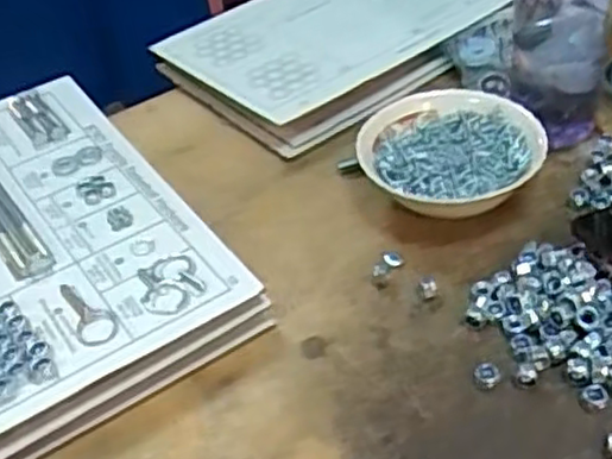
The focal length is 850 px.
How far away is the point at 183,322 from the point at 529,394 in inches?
9.33

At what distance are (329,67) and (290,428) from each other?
400 millimetres

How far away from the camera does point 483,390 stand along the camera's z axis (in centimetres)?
55.9

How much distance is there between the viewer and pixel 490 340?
0.589 meters

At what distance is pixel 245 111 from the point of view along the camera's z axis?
81.4 cm

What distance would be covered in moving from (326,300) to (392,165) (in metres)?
0.129

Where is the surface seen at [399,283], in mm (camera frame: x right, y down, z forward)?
(71, 41, 641)

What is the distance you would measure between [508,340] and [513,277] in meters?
0.049

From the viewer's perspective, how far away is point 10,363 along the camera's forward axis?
0.567 metres

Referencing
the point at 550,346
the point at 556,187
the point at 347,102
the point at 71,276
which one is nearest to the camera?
the point at 550,346

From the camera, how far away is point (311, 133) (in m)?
0.788

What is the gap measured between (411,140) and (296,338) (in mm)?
212

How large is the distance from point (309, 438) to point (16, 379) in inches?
7.69

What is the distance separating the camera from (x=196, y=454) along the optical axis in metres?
0.546

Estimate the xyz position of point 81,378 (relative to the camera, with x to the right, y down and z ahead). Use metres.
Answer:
(-0.147, 0.097, 0.556)

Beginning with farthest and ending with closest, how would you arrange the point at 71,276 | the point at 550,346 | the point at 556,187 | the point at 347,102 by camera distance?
the point at 347,102 → the point at 556,187 → the point at 71,276 → the point at 550,346

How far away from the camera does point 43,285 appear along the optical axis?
62.4 cm

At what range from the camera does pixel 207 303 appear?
59.4 centimetres

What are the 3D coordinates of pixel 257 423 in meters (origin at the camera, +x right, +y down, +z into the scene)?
(-0.032, 0.128, 0.560)

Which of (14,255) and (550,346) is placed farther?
(14,255)

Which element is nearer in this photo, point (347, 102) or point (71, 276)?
point (71, 276)

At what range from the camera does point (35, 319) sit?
0.603 metres
